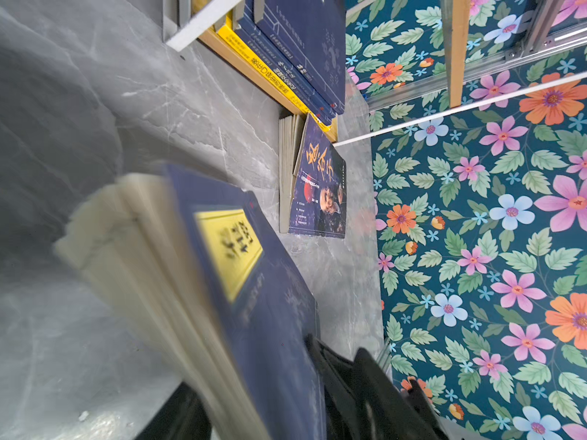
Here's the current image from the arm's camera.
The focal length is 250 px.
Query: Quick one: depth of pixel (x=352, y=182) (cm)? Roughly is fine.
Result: About 60 cm.
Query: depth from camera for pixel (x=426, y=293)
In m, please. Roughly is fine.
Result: Estimated at 0.76 m.
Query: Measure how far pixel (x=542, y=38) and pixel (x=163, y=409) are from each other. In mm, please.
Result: It's about 901 mm.
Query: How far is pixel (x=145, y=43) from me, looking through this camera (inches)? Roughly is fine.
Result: Approximately 7 in.
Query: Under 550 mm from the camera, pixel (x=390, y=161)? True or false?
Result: false
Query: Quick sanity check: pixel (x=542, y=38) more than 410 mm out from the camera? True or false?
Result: true
